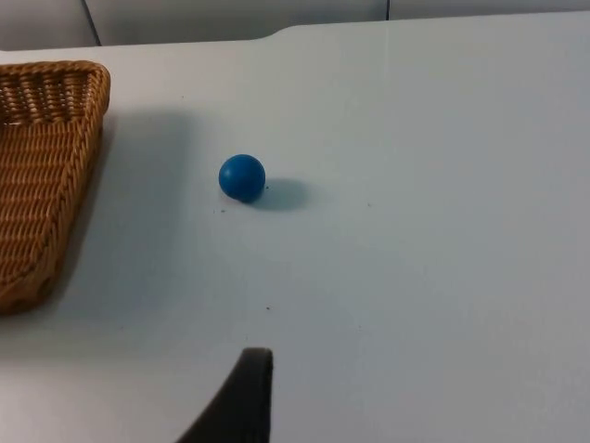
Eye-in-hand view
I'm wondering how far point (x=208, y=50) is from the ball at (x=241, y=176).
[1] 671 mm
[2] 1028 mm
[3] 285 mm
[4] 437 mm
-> 3
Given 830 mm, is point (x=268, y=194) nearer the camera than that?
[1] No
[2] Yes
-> 2
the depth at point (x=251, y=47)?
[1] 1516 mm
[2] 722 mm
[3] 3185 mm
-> 2
